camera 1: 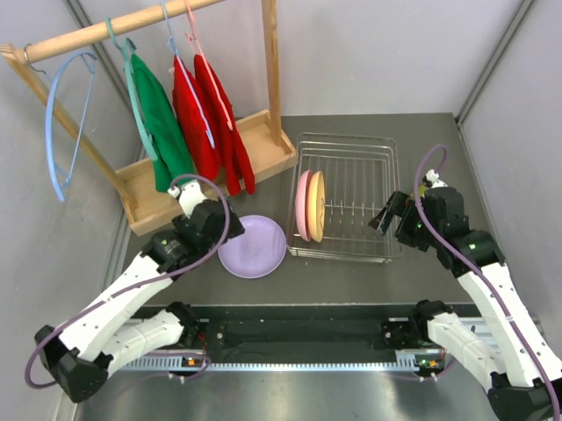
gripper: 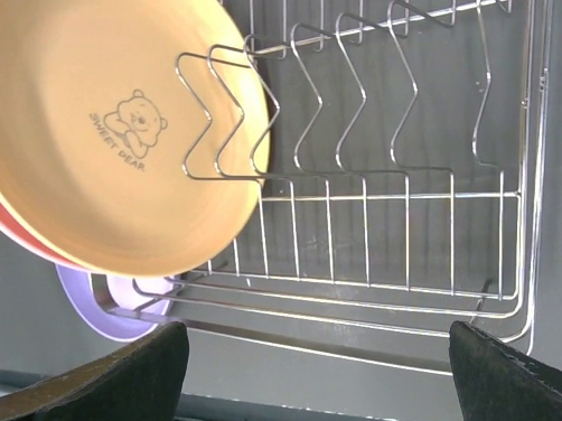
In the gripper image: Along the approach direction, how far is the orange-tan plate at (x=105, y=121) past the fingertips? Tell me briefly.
0.16 m in the pointing direction.
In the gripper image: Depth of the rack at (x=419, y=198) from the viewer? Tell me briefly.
It's 0.31 m away.
